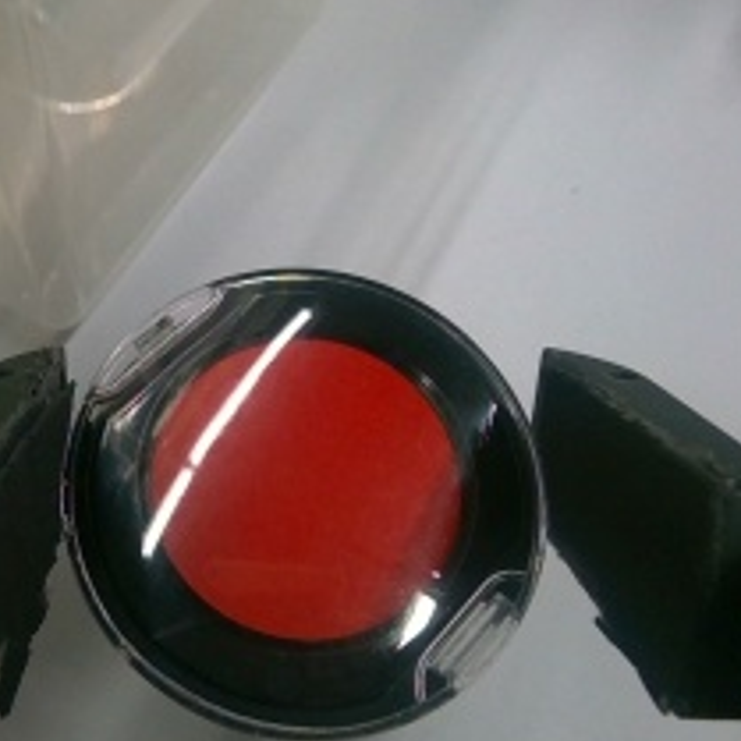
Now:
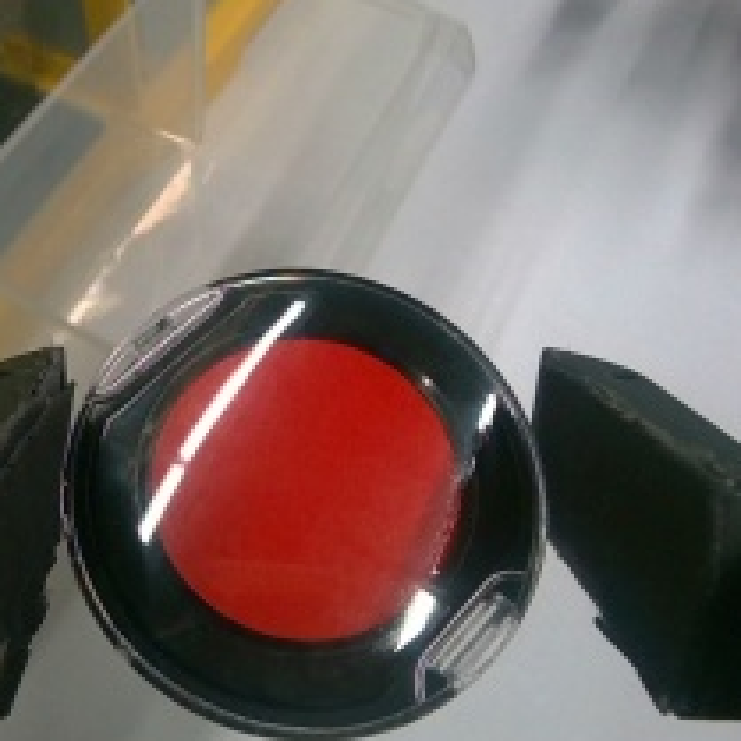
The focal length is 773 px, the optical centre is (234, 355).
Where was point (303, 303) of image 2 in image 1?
moved
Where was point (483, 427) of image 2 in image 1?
moved
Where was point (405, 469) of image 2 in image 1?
moved
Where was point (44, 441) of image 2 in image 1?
on the gripper
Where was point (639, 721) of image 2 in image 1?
hidden
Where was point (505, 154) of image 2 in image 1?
out of view
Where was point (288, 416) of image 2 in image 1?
moved
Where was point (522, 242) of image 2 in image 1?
[519, 71]
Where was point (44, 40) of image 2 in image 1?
out of view
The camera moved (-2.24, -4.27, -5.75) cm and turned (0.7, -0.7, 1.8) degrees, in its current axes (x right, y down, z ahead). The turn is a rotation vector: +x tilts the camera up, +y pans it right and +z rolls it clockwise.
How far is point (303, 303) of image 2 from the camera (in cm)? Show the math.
Same point in image 1: it moved, so can't triangulate
Depth ≈ 9.4 cm
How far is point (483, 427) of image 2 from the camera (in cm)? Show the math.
Same point in image 1: it moved, so can't triangulate
Depth ≈ 8.9 cm
